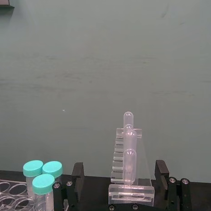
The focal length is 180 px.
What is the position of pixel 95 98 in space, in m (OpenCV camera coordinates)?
(-0.042, -0.029, 0.791)

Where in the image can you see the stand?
(131, 191)

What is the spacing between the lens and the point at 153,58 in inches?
27.77

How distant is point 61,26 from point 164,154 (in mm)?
726

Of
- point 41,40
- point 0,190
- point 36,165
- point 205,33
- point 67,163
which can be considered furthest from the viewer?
point 67,163

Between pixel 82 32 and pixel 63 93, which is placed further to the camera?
pixel 63 93

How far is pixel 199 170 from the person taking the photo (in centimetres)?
84.5

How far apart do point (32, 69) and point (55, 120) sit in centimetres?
25.0

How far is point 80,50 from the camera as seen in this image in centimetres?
73.5

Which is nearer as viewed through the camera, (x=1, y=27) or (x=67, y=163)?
(x=1, y=27)

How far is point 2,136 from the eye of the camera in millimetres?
901

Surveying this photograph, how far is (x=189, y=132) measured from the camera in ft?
2.574

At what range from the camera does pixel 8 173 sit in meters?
0.494

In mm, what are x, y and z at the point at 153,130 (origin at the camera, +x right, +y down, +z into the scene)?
(220, 112, 804)

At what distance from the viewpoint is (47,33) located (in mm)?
731

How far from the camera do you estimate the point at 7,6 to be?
718 mm

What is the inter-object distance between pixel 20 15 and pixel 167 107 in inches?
28.18

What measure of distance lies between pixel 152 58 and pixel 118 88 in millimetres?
188
